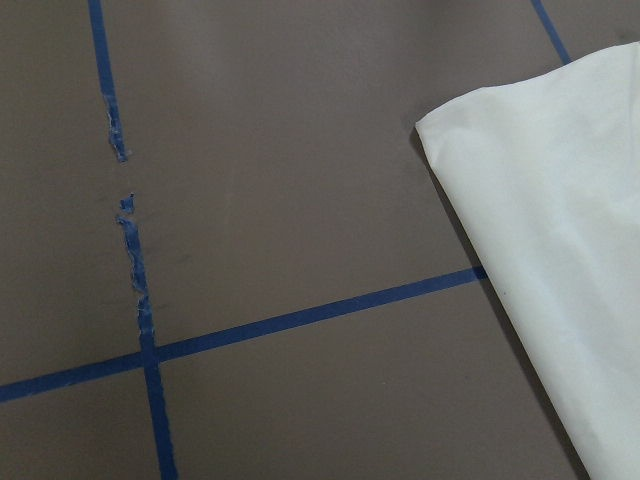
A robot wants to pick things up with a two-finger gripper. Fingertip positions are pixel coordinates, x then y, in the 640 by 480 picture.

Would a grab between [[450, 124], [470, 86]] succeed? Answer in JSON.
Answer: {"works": false, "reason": "slips"}

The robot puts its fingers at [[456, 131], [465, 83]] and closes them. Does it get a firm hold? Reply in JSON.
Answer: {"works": false, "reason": "slips"}

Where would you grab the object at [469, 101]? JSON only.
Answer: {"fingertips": [[446, 93], [469, 123]]}

